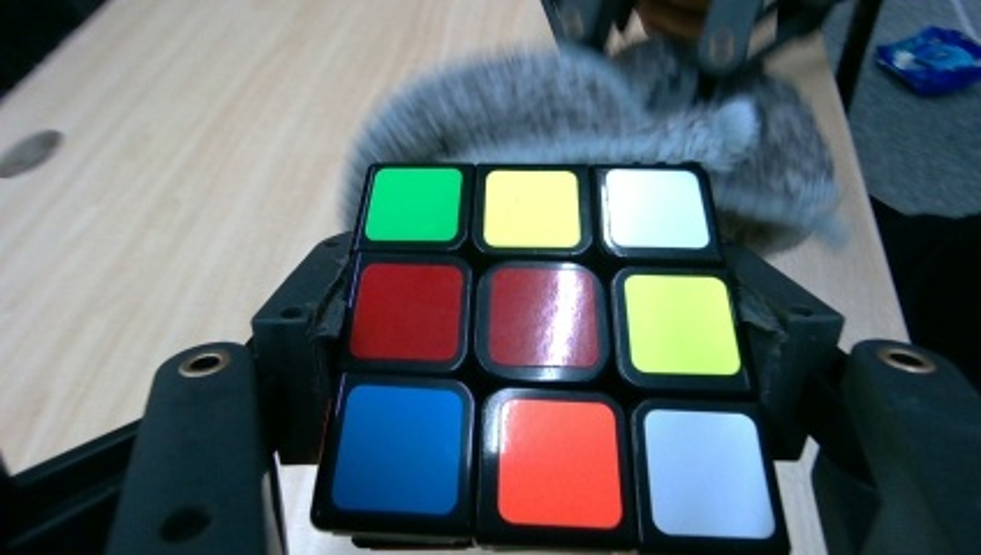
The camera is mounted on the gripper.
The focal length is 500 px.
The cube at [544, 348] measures 1.9 centimeters across.
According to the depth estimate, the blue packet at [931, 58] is 108.4 centimeters from the camera.
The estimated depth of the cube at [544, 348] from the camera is 7.5 centimeters.
